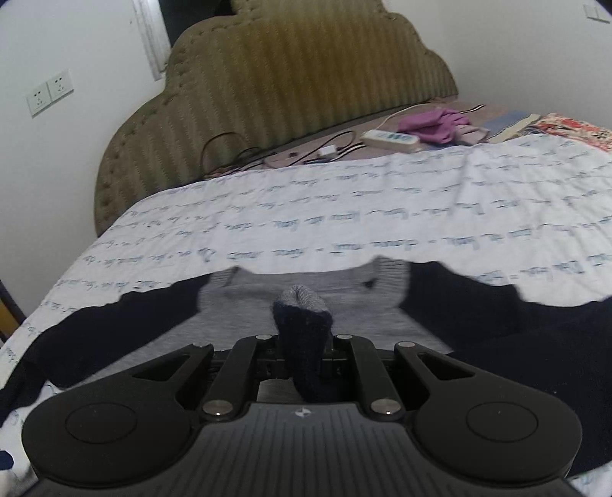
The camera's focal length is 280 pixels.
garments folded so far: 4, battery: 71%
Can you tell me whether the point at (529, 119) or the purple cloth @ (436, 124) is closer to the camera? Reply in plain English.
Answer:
For the point at (529, 119) versus the purple cloth @ (436, 124), closer to the camera is the purple cloth @ (436, 124).
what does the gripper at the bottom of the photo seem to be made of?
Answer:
black plastic, maybe with metal screws
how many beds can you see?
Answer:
there's one bed in view.
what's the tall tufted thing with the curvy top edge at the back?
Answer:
a headboard
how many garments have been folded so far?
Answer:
4 garments have been folded so far.
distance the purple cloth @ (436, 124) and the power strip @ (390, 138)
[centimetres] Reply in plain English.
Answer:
Measured point to point, the purple cloth @ (436, 124) and the power strip @ (390, 138) are 15.8 cm apart.
